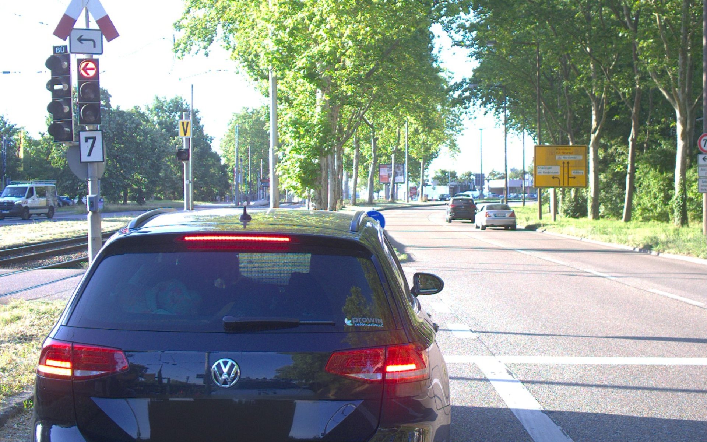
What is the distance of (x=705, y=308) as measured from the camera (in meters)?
18.1

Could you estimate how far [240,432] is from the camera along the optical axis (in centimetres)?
474

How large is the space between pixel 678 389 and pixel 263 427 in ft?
20.6

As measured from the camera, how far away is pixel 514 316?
16187mm

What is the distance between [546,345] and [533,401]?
142 inches

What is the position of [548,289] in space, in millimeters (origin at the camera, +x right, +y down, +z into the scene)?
(3308, 1211, 21166)

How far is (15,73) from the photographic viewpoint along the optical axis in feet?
140

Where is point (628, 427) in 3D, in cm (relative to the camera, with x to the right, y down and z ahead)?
(187, 141, 851)

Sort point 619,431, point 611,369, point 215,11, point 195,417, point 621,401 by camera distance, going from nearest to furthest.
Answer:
point 195,417, point 619,431, point 621,401, point 611,369, point 215,11

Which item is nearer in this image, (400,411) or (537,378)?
(400,411)

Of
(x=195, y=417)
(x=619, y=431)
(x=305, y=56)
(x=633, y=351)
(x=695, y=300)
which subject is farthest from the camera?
(x=305, y=56)

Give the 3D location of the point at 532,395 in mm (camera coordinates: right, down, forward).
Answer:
(1407, 1376, 9792)

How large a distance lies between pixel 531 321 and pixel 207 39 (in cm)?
5014

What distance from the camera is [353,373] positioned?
478 cm

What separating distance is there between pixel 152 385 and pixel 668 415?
5.34 meters

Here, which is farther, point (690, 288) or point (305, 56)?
point (305, 56)

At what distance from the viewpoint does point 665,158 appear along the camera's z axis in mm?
74923

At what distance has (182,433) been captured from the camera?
4.67m

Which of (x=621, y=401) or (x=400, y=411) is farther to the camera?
(x=621, y=401)

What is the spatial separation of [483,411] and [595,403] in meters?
0.97

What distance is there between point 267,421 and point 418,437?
588 millimetres

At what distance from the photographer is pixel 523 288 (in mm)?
21084

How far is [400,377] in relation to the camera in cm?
484
